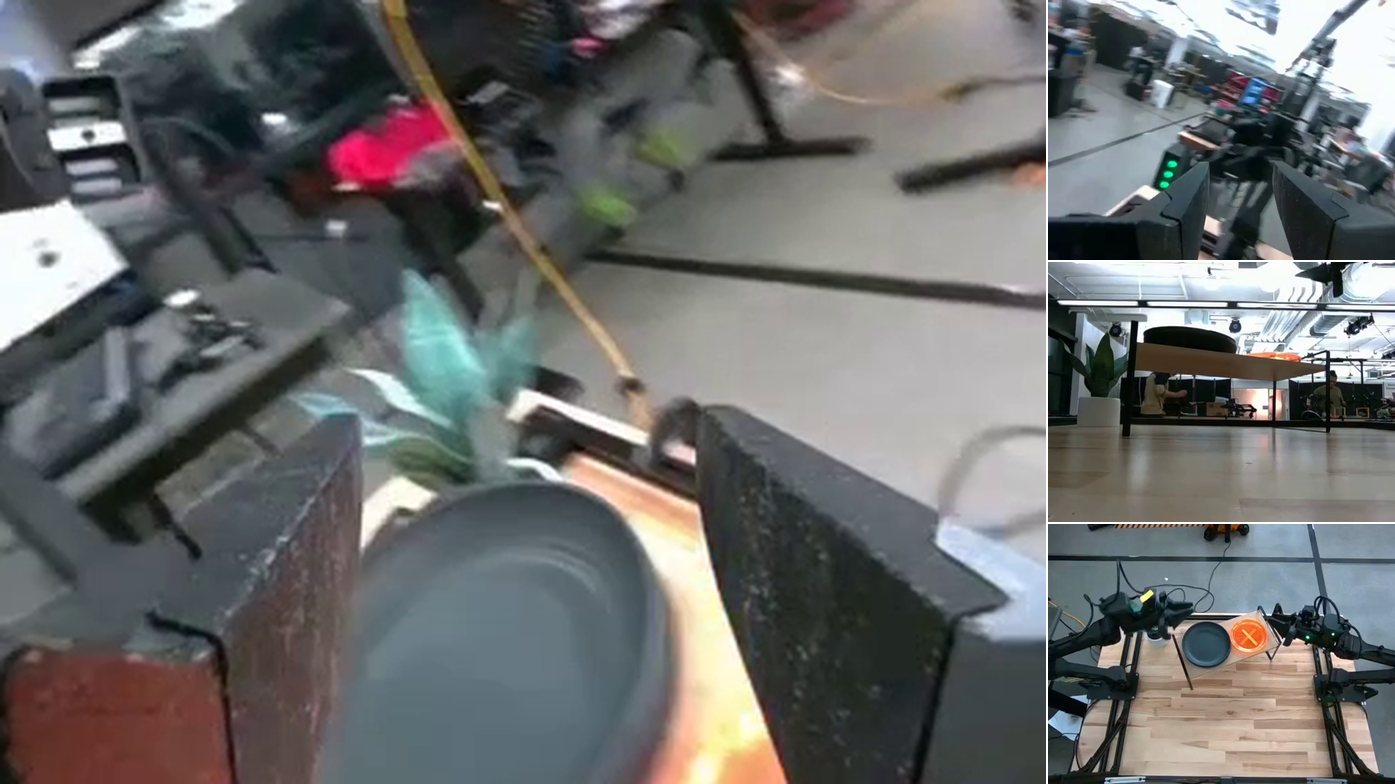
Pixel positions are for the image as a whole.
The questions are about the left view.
Say how far the tool tip is from the black plate near (512, 597).
About 319mm from the black plate near (512, 597).
